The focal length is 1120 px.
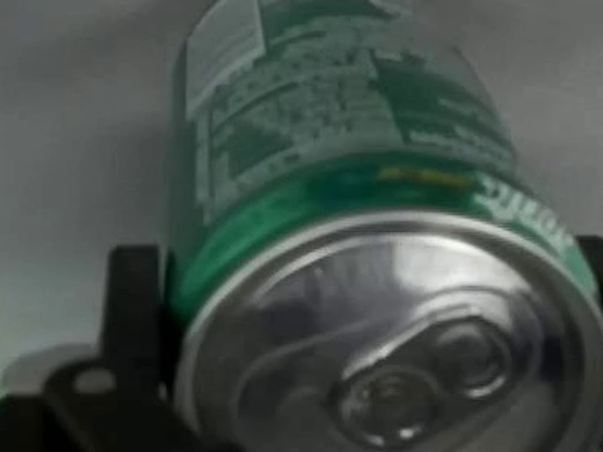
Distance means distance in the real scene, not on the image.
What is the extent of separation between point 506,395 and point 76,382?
5.7 cm

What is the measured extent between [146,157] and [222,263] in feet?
0.401

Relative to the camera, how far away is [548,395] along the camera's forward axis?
14.8 centimetres

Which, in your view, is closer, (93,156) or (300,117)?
(300,117)

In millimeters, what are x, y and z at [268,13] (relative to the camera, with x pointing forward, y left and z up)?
(189, 6, 36)

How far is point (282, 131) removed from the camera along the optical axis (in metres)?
0.152

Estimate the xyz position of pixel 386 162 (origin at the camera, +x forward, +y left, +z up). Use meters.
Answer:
(0.141, -0.010, 0.008)

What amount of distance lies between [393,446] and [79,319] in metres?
0.147

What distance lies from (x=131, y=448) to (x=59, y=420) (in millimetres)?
12

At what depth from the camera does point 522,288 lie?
0.140 metres

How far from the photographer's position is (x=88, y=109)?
9.79 inches

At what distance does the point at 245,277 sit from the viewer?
136mm

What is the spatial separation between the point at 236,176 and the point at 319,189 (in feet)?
0.052

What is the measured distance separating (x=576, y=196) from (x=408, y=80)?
0.362 ft

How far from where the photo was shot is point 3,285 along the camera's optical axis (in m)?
0.275

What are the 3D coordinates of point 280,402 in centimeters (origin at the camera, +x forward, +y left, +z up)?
(14.4, 0.3, -2.2)

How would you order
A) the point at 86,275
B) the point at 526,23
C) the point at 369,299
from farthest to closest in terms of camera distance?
the point at 86,275, the point at 526,23, the point at 369,299

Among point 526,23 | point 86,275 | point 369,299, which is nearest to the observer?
point 369,299

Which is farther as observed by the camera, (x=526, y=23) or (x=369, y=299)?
(x=526, y=23)

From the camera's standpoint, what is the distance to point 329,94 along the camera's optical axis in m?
0.157

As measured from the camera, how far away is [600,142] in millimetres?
254

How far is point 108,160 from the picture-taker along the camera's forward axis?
256mm
